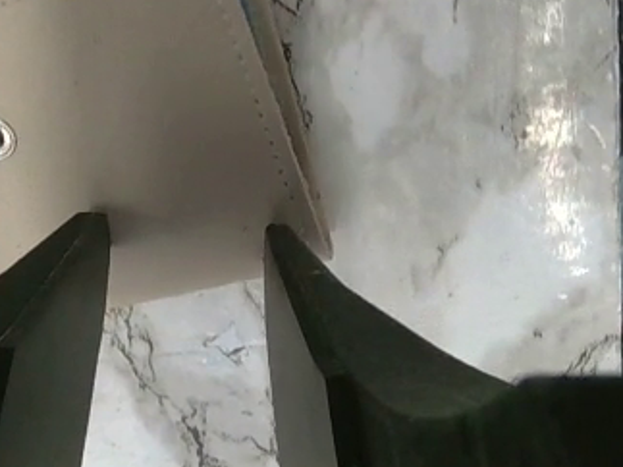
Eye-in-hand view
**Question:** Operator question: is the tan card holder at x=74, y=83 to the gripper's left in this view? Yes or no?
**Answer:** yes

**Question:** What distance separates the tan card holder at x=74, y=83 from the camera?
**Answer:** 14 cm

